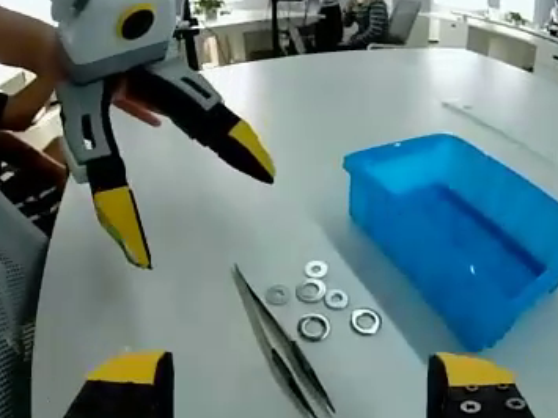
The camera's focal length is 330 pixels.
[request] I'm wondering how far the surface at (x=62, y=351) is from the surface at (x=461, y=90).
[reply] 0.705 m
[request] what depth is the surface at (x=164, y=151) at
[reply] 0.396 m
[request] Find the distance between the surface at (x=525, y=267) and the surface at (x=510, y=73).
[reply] 0.822 m
